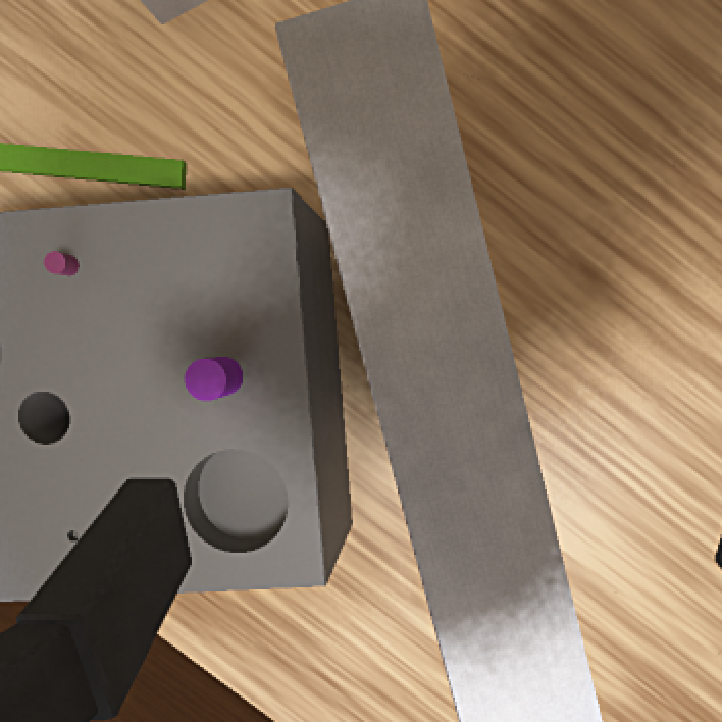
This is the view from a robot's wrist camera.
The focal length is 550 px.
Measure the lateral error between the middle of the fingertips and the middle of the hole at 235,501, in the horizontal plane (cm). 9 centimetres
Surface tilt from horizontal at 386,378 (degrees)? 0°
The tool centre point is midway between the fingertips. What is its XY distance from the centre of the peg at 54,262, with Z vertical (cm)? 16 centimetres
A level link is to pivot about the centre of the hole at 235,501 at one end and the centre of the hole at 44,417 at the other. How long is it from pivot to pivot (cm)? 8 centimetres
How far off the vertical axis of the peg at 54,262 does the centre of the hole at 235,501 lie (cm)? 11 centimetres
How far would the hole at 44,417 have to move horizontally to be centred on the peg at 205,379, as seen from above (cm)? 7 centimetres
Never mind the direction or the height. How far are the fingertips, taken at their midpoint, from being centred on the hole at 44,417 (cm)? 16 centimetres
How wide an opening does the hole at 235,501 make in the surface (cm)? 4 centimetres
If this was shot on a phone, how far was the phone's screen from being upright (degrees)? 82°
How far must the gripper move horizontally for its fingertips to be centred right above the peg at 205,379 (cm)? 9 centimetres
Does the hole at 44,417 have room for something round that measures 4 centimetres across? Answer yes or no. no
